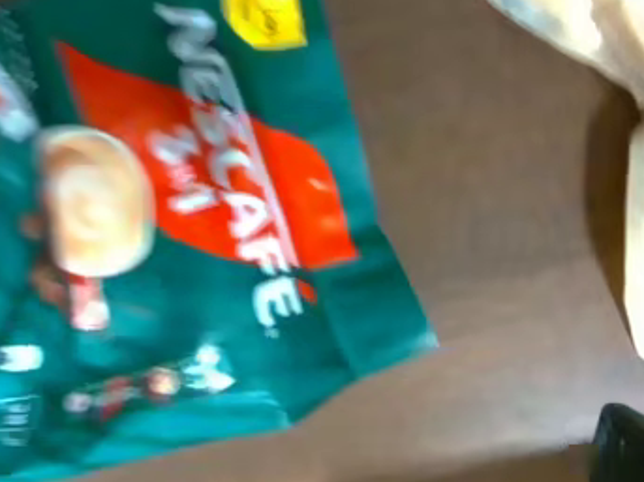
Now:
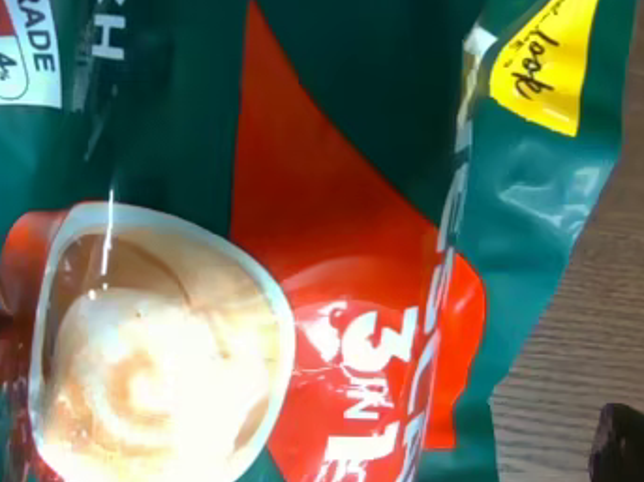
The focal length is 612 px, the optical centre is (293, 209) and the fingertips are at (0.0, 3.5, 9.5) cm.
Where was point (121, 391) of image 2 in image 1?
[81, 216]
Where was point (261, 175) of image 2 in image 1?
[93, 99]
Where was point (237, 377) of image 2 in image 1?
[119, 188]
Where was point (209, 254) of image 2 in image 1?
[87, 138]
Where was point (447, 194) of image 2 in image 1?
[181, 75]
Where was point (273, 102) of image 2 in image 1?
[86, 71]
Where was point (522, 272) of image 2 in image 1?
[331, 131]
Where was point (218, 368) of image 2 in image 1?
[111, 188]
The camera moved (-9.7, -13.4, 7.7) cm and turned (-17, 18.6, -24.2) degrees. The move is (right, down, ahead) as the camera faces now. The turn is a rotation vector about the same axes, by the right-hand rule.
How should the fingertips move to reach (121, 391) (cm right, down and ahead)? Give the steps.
Match in image 1: (81, 216)
Lens distortion: small
Corrected for the turn = (81, 216) rotated by (17, -18.6, 24.2) degrees = (-136, -148)
Parallax in y = -148 - 391 = -539 px
Pixels from centre = -148 - 209 = -357 px
Depth = (focal length * move down - pixels from centre * move ahead) / parallax = (612 * (-13.4) - (-357) * 7.7) / (-539) = (-8200.8 - (-2748.9)) / (-539) = -5451.9 / (-539) = 10.1 cm
Right of the camera = (x - centre x) * depth / focal length = (121 - 293) * 10.1 / 612 = -2.8 cm
Down from the camera = (y - centre y) * depth / focal length = (391 - 209) * 10.1 / 612 = 3.0 cm
From the fingertips = (right, down, depth) - fingertips = (-2.8, 3.0, 10.1) - (0.0, 3.5, 9.5) = (-2.8, -0.5, 0.6) cm
Between the fingers? maybe
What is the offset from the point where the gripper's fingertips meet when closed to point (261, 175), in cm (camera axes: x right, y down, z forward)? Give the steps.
Match in image 1: (93, 99)
Lens distortion: small
Corrected for the turn = (93, 99) rotated by (17, -18.6, 24.2) degrees = (-72, -295)
Parallax in y = -295 - 175 = -470 px
Pixels from centre = -295 - 209 = -504 px
Depth = (focal length * move down - pixels from centre * move ahead) / parallax = (612 * (-13.4) - (-504) * 7.7) / (-470) = (-8200.8 - (-3880.8)) / (-470) = -4320 / (-470) = 9.2 cm
Right of the camera = (x - centre x) * depth / focal length = (261 - 293) * 9.2 / 612 = -0.5 cm
Down from the camera = (y - centre y) * depth / focal length = (175 - 209) * 9.2 / 612 = -0.5 cm
From the fingertips = (right, down, depth) - fingertips = (-0.5, -0.5, 9.2) - (0.0, 3.5, 9.5) = (-0.5, -4.0, -0.3) cm
Between the fingers? no
